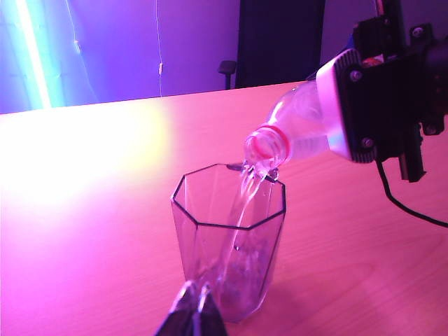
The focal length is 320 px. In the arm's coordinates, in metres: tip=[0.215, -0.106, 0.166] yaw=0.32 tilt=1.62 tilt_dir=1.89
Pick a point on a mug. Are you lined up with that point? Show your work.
Mug: at (227, 239)
Spot straight below the gripper: below the picture
Gap right in the picture ≈ 0.007 m
Gap up in the picture ≈ 0.088 m
Picture right, in the arm's axes = (cos(yaw), sin(yaw)) = (cos(0.32), sin(0.32)) = (0.949, 0.315)
Picture up, in the arm's axes = (-sin(yaw), cos(yaw)) = (-0.315, 0.949)
Move = gap right * picture right + gap up * picture up = 0.007 * (0.949, 0.315) + 0.088 * (-0.315, 0.949) = (-0.021, 0.086) m
Goal = tip + move = (0.215, -0.106) + (-0.021, 0.086) = (0.194, -0.020) m
Distance to move = sqrt((-0.021)^2 + 0.086^2) = 0.089 m
Lined up (within 0.02 m)? 0.089 >= 0.02, so no
